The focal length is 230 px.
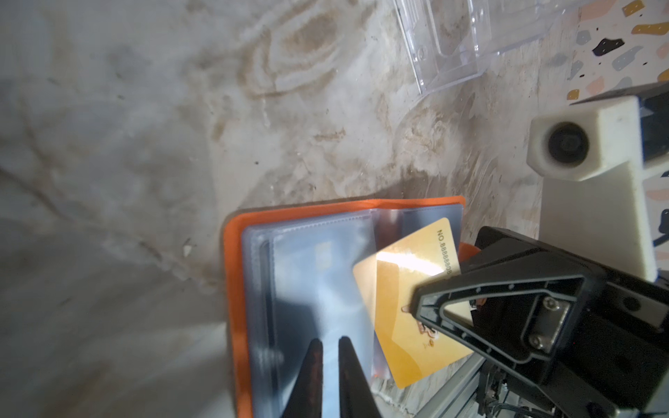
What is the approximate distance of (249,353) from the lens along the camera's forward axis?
0.091m

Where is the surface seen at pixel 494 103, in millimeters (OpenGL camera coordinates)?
(160, 106, -230)

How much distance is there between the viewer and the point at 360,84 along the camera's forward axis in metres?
0.113

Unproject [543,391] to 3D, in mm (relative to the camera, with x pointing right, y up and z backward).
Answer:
(112, -85, -124)

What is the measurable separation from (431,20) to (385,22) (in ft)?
0.155

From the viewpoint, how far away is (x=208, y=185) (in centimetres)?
7.6

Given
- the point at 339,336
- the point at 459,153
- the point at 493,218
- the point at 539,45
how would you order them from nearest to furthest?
the point at 339,336, the point at 459,153, the point at 493,218, the point at 539,45

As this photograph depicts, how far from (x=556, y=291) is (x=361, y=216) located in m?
0.100

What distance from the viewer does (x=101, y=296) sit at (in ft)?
0.206

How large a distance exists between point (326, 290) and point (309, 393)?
4.2 cm

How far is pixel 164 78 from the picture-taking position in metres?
0.065

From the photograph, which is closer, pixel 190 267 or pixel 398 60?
pixel 190 267

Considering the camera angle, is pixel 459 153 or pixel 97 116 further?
pixel 459 153

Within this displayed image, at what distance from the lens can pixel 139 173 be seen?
0.065 metres

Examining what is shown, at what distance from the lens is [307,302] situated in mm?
100

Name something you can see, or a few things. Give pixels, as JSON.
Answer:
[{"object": "clear hard-plastic rack", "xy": [444, 47]}, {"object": "clear sleeves", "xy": [318, 272]}]

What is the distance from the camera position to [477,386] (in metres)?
0.322

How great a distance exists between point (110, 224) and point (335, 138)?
0.083 metres
